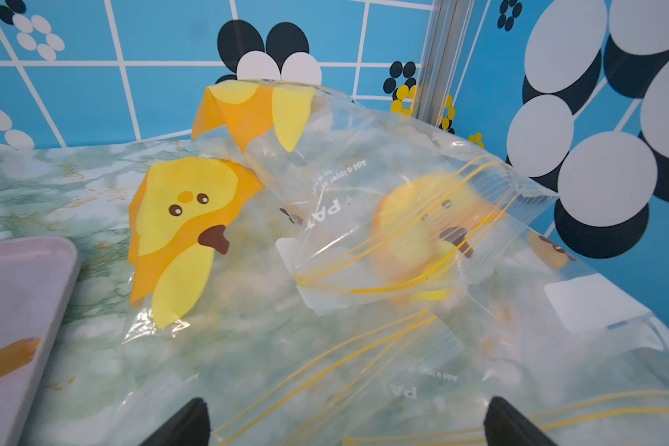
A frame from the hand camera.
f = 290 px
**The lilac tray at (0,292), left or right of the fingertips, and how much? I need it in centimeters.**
left by 22.5cm

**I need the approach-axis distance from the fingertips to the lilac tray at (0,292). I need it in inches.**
3.6in

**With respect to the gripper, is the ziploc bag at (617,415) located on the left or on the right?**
right

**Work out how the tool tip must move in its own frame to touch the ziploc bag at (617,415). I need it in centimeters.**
right by 17.1cm, down by 7.6cm, forward by 5.4cm

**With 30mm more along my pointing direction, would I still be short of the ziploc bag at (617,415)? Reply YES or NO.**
YES

